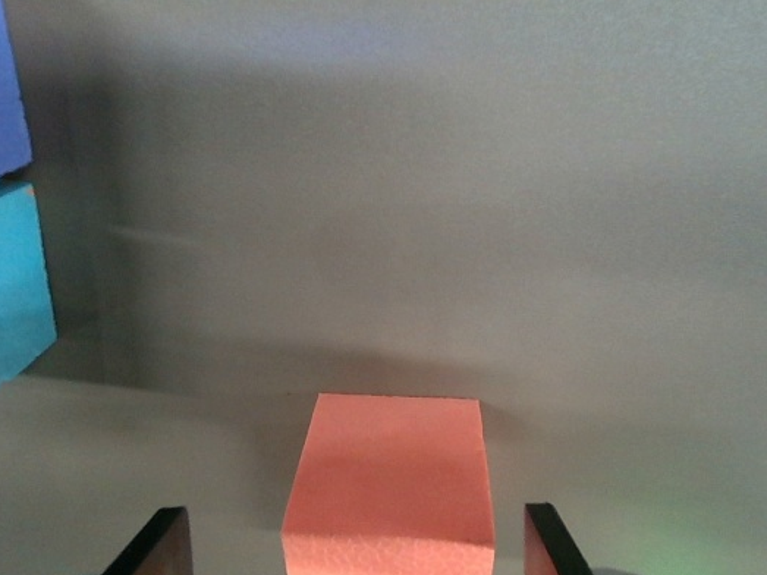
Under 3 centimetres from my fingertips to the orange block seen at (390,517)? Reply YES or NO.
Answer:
YES
